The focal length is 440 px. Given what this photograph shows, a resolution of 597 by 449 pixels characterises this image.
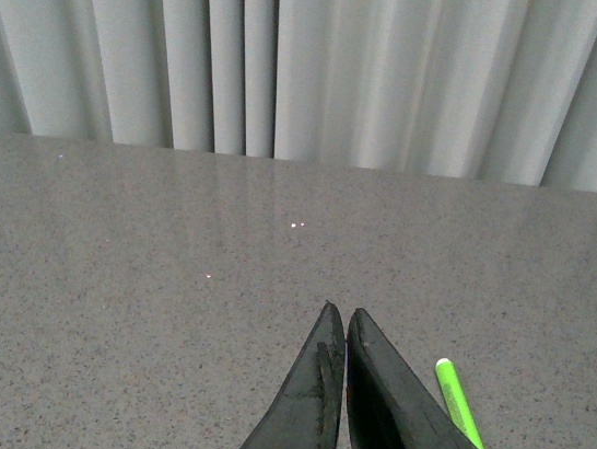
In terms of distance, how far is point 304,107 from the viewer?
65.8 cm

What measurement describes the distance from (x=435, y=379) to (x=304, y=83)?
1.462ft

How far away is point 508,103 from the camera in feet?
2.12

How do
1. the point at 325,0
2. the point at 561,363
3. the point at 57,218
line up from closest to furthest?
the point at 561,363 < the point at 57,218 < the point at 325,0

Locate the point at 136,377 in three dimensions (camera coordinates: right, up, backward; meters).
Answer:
(-0.129, -0.122, -0.349)

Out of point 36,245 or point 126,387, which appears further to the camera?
point 36,245

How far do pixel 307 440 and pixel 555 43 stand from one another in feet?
2.24

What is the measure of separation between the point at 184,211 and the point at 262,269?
15.7cm

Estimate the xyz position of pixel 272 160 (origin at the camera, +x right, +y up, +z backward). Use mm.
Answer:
(-41, 103, -706)

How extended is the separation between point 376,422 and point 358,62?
61.8 cm

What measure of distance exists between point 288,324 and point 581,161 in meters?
0.56

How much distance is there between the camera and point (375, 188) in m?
0.64

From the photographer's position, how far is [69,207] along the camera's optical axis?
561 millimetres

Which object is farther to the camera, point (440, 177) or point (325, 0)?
point (440, 177)

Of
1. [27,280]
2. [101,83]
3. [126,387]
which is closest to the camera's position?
[126,387]

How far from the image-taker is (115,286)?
1.436 feet

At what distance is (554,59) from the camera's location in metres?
0.59

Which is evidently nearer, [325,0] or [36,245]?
[36,245]

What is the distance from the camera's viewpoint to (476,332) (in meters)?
0.40

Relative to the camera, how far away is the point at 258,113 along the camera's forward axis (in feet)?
2.17

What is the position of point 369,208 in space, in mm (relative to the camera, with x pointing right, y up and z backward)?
(95, 21, -587)

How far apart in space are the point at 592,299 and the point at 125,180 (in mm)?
602

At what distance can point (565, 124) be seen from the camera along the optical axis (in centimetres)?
65.7
